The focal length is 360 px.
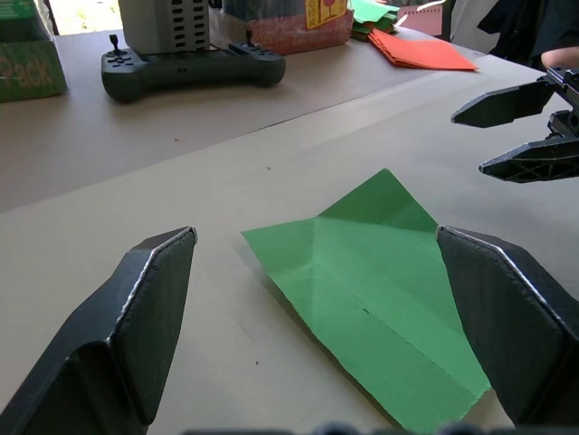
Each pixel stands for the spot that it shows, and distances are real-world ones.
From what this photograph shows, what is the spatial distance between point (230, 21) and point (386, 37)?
300 mm

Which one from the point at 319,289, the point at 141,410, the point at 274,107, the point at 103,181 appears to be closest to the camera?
the point at 141,410

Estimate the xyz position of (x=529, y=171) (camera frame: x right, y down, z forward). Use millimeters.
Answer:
(161, -30, 236)

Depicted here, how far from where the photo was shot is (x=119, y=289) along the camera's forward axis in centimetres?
6.6

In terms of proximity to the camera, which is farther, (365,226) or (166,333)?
(365,226)

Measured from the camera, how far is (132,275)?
6.9 cm

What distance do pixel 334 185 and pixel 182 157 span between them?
0.139 meters

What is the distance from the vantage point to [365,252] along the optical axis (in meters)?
0.232

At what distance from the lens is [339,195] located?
28.0 cm

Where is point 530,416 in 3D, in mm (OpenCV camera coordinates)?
(45, 37, 66)

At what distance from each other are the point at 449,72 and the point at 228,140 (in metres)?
0.417

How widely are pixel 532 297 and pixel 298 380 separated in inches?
4.93

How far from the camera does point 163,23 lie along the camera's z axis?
1.401 ft

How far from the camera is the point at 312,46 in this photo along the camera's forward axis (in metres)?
0.589

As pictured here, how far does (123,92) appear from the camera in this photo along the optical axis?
389 mm

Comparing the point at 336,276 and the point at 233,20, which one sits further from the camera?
the point at 233,20

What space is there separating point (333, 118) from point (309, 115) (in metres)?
0.027

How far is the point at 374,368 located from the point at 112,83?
383 mm

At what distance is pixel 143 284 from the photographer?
0.068 meters

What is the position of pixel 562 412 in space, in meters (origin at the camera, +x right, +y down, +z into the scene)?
(0.048, 0.034, 0.062)

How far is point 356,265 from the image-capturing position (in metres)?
0.223

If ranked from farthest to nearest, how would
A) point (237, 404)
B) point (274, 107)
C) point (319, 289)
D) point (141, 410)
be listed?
point (274, 107) → point (319, 289) → point (237, 404) → point (141, 410)

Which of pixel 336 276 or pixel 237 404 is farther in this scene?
pixel 336 276
